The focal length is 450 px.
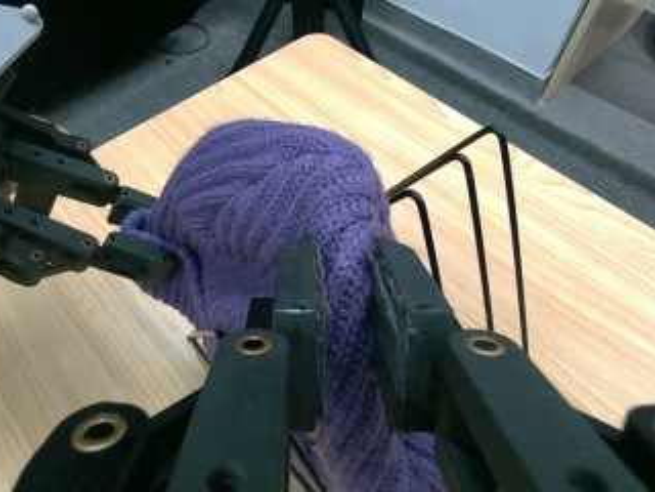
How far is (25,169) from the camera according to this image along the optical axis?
0.201 metres

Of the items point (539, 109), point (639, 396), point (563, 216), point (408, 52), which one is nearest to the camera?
point (639, 396)

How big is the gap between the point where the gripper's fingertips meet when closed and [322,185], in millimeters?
30

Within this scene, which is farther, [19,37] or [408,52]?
[408,52]

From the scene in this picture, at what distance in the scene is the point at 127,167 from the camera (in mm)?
427

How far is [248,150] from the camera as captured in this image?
16.0 cm

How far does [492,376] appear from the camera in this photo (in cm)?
6.3

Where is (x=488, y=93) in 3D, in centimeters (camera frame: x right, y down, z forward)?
(49.6, -47.3, 140.1)

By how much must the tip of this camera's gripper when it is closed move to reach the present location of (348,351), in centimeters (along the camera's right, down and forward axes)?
(0.2, 1.6, -1.9)

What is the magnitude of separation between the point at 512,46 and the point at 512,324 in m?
1.263

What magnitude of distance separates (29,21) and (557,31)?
1.389m

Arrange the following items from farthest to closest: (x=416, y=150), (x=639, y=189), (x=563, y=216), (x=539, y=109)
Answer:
1. (x=539, y=109)
2. (x=639, y=189)
3. (x=416, y=150)
4. (x=563, y=216)

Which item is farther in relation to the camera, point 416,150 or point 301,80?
point 301,80

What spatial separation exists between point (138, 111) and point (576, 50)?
1.287 metres

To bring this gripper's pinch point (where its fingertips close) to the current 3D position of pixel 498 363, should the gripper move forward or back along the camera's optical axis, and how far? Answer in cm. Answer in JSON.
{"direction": "back", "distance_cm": 4.7}

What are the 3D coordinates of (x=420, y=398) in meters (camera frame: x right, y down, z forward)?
(0.016, 0.027, 0.079)

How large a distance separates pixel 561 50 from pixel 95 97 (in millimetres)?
1405

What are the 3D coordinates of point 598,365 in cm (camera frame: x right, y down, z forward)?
(19.5, 8.6, 33.0)

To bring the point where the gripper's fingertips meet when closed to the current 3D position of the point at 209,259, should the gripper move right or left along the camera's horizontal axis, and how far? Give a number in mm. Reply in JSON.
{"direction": "left", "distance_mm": 51}

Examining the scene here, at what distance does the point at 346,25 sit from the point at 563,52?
60.8 cm

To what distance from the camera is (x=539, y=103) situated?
1.372m

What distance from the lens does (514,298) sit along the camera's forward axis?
1.174ft

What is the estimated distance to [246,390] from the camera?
0.059 meters

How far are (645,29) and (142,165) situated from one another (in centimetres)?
183.9

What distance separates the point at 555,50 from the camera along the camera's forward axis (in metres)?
1.265

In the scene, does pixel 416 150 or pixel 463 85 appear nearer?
pixel 416 150

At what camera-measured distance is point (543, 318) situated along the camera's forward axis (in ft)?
1.143
